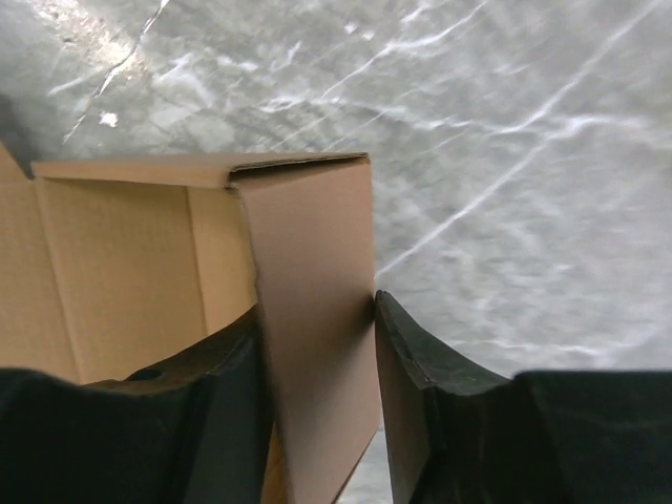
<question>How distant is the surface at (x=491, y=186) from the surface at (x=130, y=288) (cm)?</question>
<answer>21.6 cm</answer>
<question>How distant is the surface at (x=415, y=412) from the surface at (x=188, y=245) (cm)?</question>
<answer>16.1 cm</answer>
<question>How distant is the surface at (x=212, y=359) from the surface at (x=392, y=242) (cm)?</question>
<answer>17.3 cm</answer>
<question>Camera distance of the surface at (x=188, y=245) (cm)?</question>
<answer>20.1 cm</answer>
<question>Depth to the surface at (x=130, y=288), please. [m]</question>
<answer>0.181 m</answer>
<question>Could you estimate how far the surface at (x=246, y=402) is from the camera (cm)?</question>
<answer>9.4 cm</answer>
